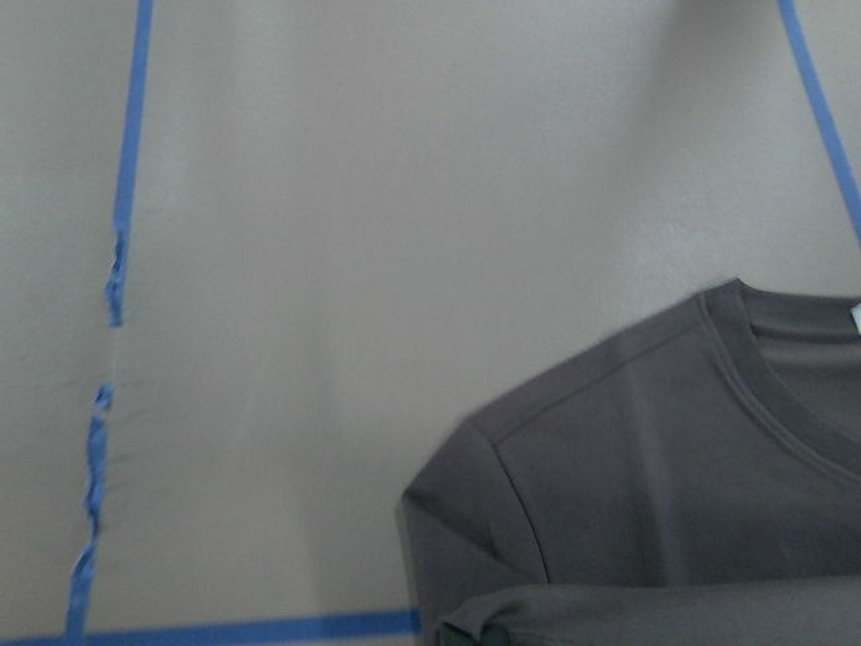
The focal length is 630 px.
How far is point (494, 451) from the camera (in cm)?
29.7
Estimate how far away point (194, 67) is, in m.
0.38
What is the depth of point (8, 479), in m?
0.30
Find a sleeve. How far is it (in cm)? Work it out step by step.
Position in the image: (471, 537)
Edges: (409, 551), (519, 502)
Size in the image = sqrt((519 - 409)**2 + (551 - 502)**2) = 120 px
True size ~ 5.4 cm
Depth = focal length * true size / size in the image = 630 * 5.4 / 120 = 28.4 cm
